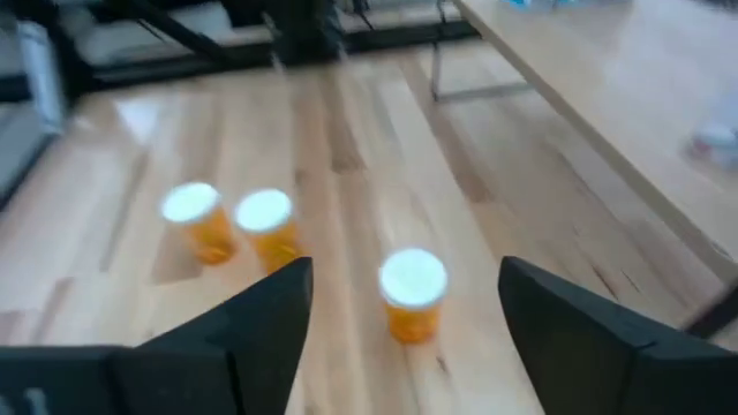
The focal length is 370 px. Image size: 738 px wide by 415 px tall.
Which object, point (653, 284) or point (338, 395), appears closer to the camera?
point (338, 395)

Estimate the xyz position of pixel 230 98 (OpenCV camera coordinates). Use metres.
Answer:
(-0.221, -0.171, 0.567)

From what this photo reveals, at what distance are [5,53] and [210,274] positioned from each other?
0.771 metres

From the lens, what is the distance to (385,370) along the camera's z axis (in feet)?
0.910

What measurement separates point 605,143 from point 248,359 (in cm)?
22.6

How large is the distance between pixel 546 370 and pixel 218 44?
700mm

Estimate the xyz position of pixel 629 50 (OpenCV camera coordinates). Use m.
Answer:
(0.196, -0.125, 0.287)

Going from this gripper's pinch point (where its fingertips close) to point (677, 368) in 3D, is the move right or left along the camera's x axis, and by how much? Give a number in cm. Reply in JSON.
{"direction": "right", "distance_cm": 3.1}

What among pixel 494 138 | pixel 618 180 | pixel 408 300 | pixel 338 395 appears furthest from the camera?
pixel 494 138

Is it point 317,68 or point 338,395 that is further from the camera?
point 317,68

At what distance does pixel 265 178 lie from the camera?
433 mm

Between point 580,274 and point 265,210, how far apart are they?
10.74 inches

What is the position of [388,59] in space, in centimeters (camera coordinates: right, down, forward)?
(2.0, -25.2, 62.2)

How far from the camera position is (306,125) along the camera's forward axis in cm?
50.3

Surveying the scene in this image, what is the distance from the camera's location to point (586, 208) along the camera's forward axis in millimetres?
375

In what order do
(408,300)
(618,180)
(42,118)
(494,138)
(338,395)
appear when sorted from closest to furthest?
(408,300) → (338,395) → (618,180) → (494,138) → (42,118)

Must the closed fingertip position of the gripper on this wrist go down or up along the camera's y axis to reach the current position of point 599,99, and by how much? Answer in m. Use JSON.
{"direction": "up", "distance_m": 0.092}

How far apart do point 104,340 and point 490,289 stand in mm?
324

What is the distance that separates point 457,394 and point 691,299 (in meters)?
0.211

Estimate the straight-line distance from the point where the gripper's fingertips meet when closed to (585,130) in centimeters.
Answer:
18.3

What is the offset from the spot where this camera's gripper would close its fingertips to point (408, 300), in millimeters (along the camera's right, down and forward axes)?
(11, 39, 131)

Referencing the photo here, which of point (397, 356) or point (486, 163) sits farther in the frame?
point (486, 163)

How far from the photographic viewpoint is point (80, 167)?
1.541 feet

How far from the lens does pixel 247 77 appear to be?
61.2 centimetres

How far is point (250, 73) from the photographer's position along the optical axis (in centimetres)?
62.1

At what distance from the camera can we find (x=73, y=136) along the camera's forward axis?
0.525 metres

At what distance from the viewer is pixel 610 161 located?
0.695 ft
